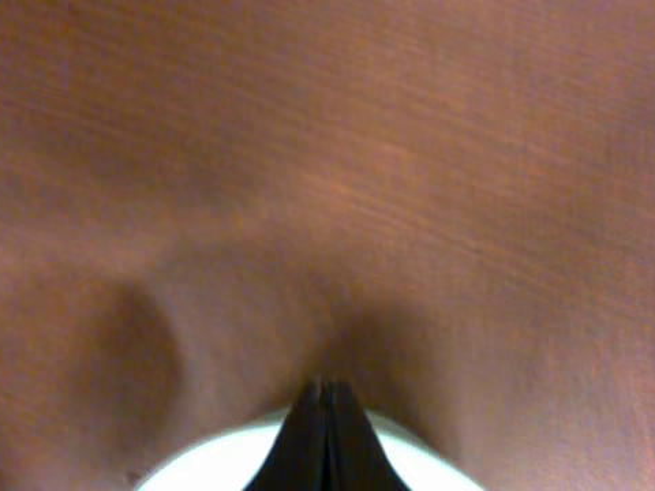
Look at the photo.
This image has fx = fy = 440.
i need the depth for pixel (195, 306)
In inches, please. I'd estimate 6.1 inches.
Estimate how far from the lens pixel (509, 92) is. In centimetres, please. Somewhere near 15.0 centimetres.
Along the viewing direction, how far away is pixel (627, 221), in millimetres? Looks like 146 millimetres.
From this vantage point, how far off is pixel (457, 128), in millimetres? That's 151 millimetres.
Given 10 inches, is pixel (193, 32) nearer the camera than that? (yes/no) yes
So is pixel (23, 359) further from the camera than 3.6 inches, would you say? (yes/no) yes
